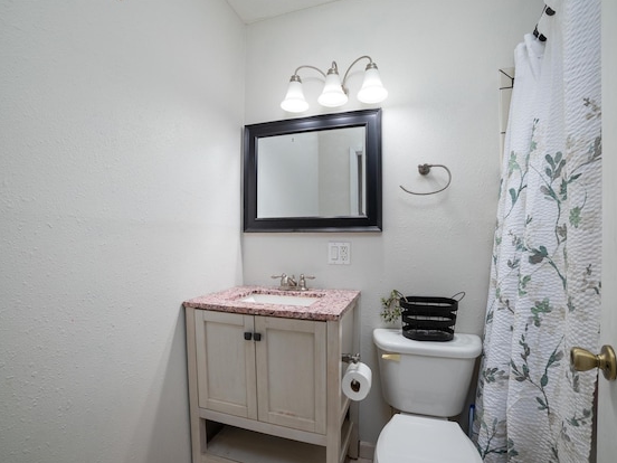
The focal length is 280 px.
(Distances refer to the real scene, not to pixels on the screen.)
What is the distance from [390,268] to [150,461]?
1253mm

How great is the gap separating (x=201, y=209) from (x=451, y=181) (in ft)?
3.95

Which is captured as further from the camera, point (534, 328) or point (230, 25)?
point (230, 25)

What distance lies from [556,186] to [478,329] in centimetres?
72

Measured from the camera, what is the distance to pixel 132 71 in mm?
1005

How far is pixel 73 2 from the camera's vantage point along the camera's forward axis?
83 cm

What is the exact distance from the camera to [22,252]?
723 mm

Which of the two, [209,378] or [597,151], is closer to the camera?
[597,151]

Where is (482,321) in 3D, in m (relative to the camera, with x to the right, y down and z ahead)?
(0.82, 0.42, 1.27)

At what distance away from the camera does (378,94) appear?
1323mm

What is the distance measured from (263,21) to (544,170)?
1661 millimetres

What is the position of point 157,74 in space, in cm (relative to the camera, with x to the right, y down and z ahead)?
(-59, -61, 110)

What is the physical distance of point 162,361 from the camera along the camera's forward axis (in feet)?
3.65

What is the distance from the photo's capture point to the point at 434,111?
135cm

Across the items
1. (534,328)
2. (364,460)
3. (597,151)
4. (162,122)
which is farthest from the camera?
(364,460)

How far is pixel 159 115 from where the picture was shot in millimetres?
1111

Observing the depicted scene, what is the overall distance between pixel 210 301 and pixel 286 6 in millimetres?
1617

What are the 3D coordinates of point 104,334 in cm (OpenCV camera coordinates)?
(-65, 33, 90)

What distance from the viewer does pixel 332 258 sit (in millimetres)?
1489

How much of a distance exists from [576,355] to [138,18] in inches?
61.8

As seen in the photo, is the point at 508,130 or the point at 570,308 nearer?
the point at 570,308

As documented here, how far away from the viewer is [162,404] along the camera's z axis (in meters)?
1.11

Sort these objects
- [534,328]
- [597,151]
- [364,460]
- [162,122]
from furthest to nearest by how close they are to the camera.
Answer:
[364,460]
[162,122]
[534,328]
[597,151]
